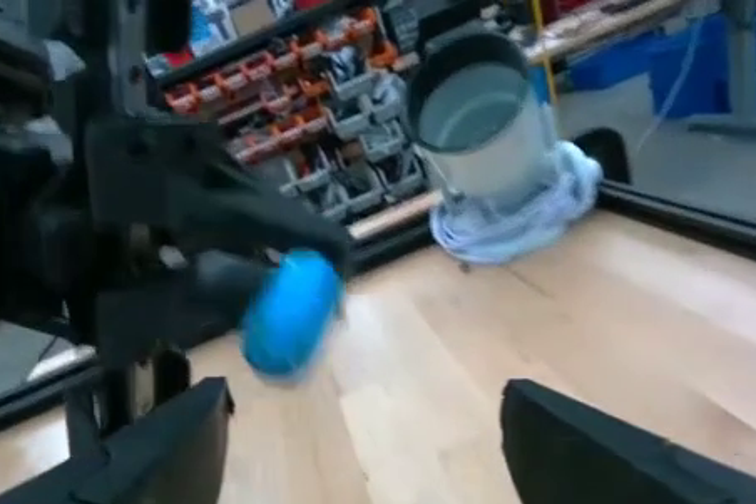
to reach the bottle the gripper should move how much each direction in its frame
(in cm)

1 centimeter to the left, 1 centimeter up, 2 centimeters forward.

